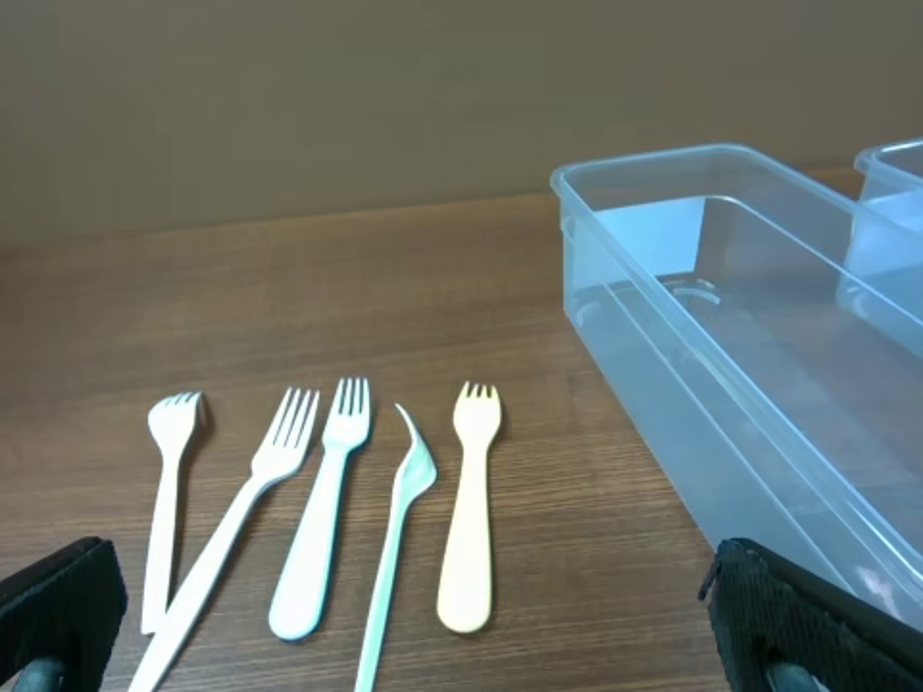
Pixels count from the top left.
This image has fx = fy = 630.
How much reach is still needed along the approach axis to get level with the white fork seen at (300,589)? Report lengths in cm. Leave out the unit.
12.8

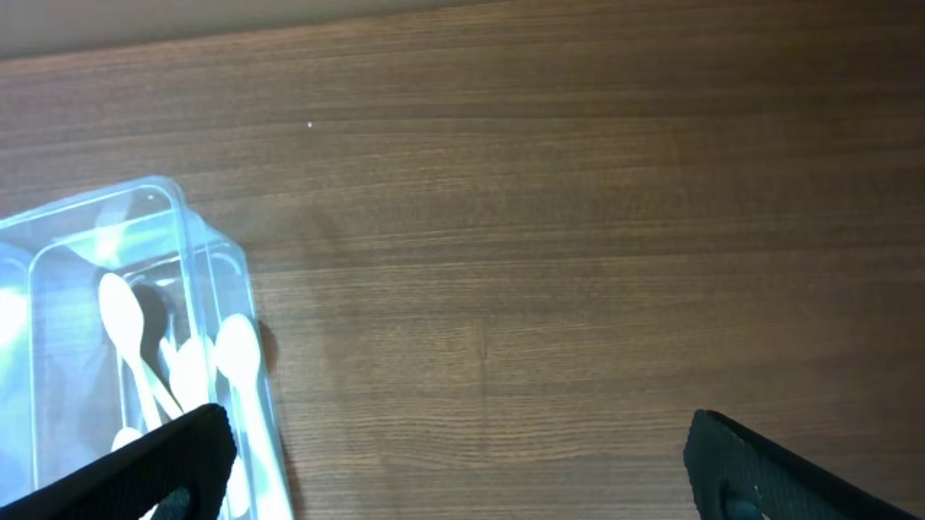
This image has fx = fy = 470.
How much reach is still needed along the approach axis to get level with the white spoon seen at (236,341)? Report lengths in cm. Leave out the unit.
21.6

